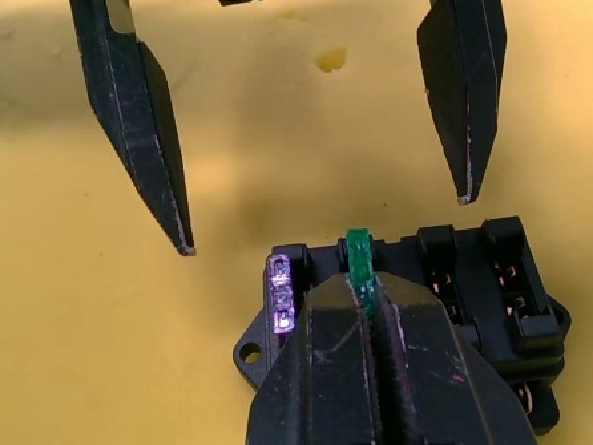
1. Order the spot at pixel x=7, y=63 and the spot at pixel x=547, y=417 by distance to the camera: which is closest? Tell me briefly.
Going with the spot at pixel x=547, y=417.
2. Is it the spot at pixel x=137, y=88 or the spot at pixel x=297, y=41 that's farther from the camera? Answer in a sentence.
The spot at pixel x=297, y=41 is the farther one.
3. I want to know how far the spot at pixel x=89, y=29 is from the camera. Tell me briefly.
Roughly 13.1 cm.
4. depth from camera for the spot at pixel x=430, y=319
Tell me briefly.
Estimated at 7.3 cm.
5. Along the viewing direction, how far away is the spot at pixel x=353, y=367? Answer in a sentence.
It's 6.6 cm away.
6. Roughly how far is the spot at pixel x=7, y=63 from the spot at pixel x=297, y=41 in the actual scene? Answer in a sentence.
It's about 12.8 cm.
